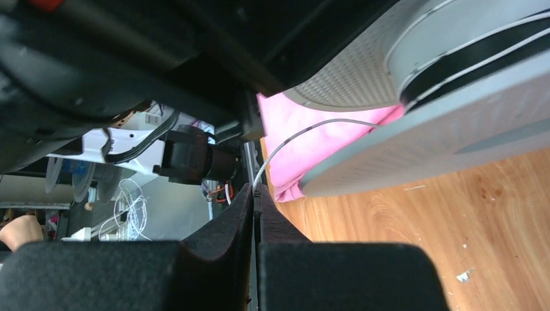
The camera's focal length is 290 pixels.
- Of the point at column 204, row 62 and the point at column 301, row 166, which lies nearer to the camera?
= point at column 204, row 62
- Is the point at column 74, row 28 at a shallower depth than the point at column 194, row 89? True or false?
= true
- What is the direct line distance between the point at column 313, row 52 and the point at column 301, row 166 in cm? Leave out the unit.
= 30.4
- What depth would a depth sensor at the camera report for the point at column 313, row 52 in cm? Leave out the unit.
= 10.8
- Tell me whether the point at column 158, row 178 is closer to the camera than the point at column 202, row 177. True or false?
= false
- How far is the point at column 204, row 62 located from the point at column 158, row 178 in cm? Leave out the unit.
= 70.0
